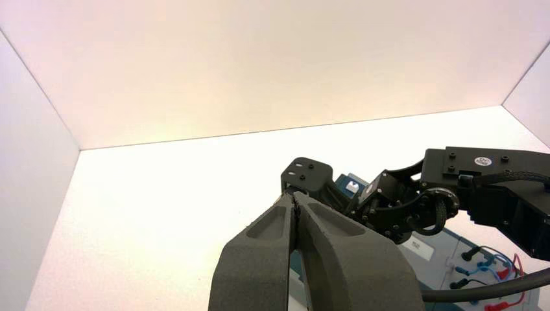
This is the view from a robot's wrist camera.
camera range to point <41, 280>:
46.1 centimetres.
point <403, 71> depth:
64.6 centimetres.
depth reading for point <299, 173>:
29.5 centimetres.
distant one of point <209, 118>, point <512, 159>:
Point <209, 118>.
